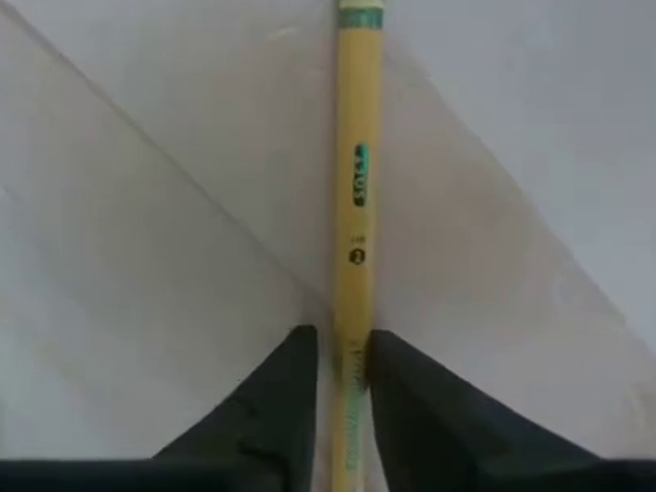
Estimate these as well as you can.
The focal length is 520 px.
What is the distance between the camera and pixel (x=457, y=455)? Answer in a sentence.
Answer:
The depth is 6.3cm.
What is the distance between the camera and pixel (x=304, y=369)? Answer in a sentence.
Answer:
The depth is 8.7cm.
What is the distance between the camera and pixel (x=586, y=108)? Answer in a sentence.
Answer:
The depth is 9.9cm.
What is the distance between the camera and pixel (x=610, y=180)? Answer in a sentence.
Answer:
The depth is 10.4cm.
What is the distance between the camera and pixel (x=50, y=357)? Answer in a sentence.
Answer:
The depth is 9.8cm.
